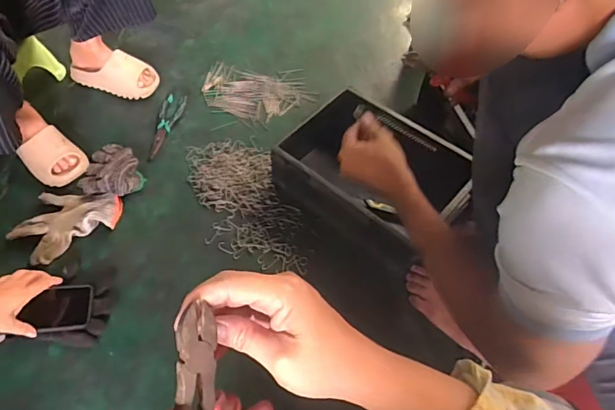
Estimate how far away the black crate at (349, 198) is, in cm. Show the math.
Opposite edges: (309, 117), (466, 216)
Real size across the view ≈ 37.9 cm
Apparent size = √((466 - 309)² + (216 - 117)²) = 186 px
Focal length ≈ 460 px
Depth = focal length · real size / apparent size = 460 · 37.9 / 186 = 93.7 cm
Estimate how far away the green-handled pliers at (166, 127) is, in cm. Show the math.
Opposite edges: (178, 94), (153, 160)
Real size across the view ≈ 17.0 cm
Apparent size = √((178 - 153)² + (160 - 94)²) = 71 px
Depth = focal length · real size / apparent size = 460 · 17.0 / 71 = 110.1 cm
